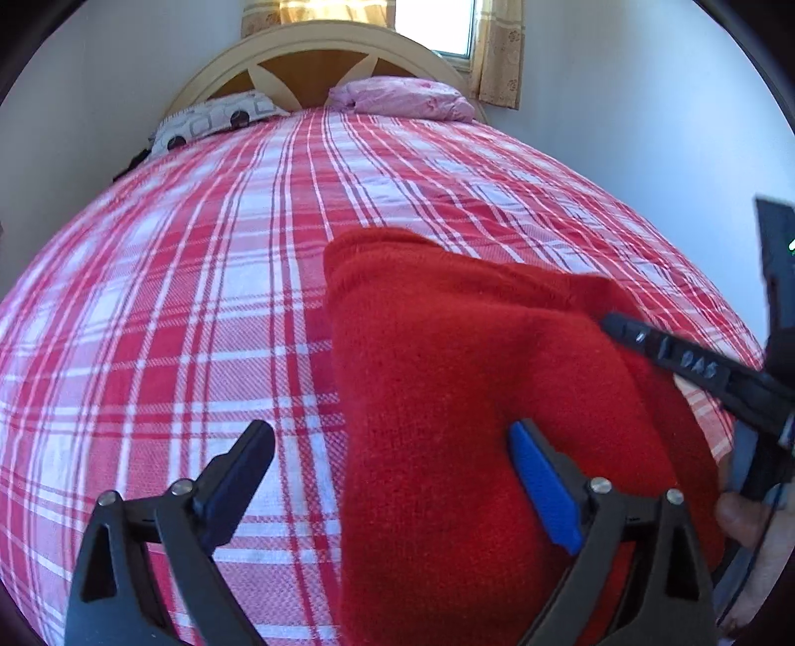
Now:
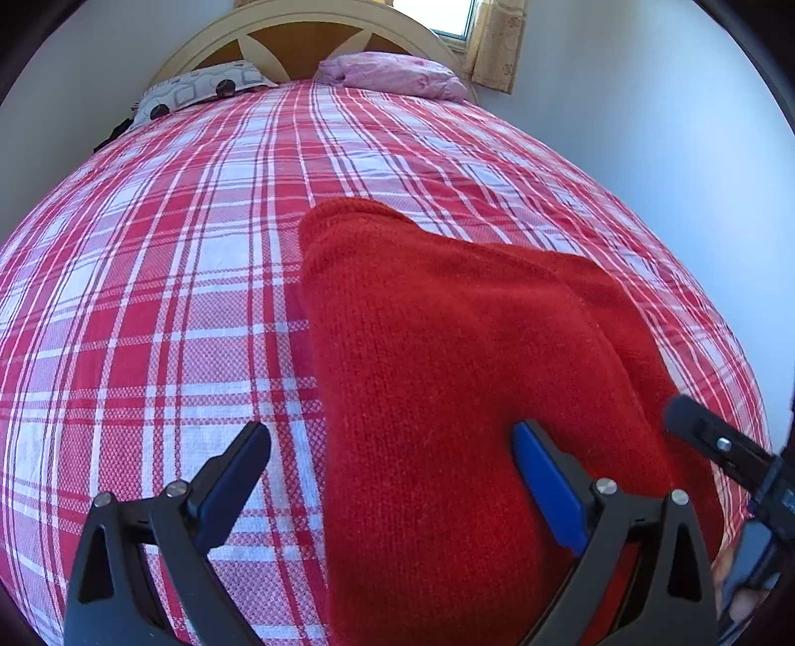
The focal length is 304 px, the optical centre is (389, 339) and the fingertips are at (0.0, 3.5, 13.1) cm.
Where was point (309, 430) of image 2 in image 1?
[327, 442]
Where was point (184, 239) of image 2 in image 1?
[208, 267]
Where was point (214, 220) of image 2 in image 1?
[236, 250]
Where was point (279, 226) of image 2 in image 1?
[298, 255]
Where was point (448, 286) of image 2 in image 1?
[466, 302]
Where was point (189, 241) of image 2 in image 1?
[212, 269]
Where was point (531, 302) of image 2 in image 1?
[545, 315]
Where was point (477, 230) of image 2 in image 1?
[487, 250]
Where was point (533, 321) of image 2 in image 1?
[546, 332]
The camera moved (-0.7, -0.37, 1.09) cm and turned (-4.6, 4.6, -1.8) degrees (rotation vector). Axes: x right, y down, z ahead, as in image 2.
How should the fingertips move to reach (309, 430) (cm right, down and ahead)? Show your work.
Same point in image 1: (327, 442)
Lens distortion: too large to triangulate
Estimated depth ≈ 14.5 cm
Right of the camera ≈ -4.0 cm
Down from the camera ≈ 4.6 cm
Offset = (right, down, depth) - fingertips = (-4.0, 4.6, 14.5) - (0.0, 3.5, 13.1) = (-4.0, 1.1, 1.4) cm
If I closed now, would that point be between the fingertips? maybe
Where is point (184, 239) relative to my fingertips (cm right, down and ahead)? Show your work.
Same point in image 1: (208, 267)
Lens distortion: too large to triangulate
Estimated depth ≈ 22.3 cm
Right of the camera ≈ -18.9 cm
Down from the camera ≈ -9.3 cm
Offset = (right, down, depth) - fingertips = (-18.9, -9.3, 22.3) - (0.0, 3.5, 13.1) = (-18.9, -12.8, 9.2) cm
If I closed now, would that point be between the fingertips? no
